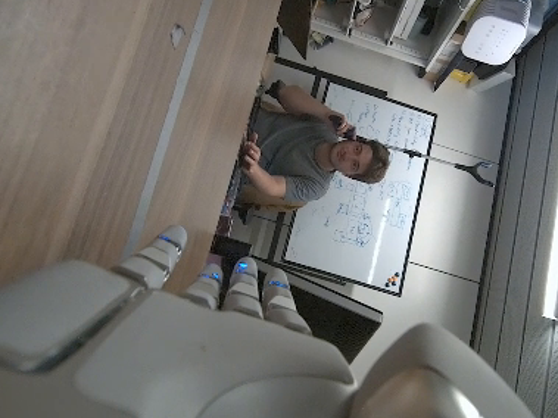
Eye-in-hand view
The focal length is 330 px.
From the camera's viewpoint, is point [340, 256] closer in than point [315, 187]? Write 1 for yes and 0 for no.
0
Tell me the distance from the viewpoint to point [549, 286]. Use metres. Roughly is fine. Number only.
1.5
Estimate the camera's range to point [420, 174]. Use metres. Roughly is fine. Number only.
2.1
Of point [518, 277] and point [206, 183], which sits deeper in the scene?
point [518, 277]
